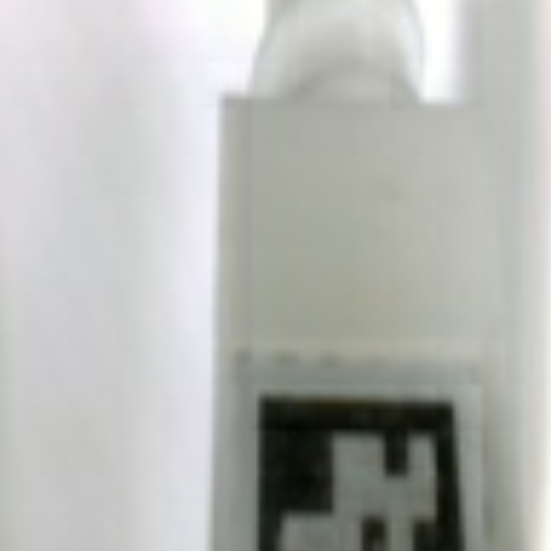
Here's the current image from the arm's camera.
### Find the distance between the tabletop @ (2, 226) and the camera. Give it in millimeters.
Close to 209 millimeters.

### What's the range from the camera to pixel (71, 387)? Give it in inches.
Maybe 8.5 inches.

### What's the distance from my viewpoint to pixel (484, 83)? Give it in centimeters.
It's roughly 20.4 centimeters from the lens.

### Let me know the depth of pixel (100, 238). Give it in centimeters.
21.0 centimeters or so.

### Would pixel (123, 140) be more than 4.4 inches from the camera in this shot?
Yes

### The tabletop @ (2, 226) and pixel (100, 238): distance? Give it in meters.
Straight line: 0.022 meters.

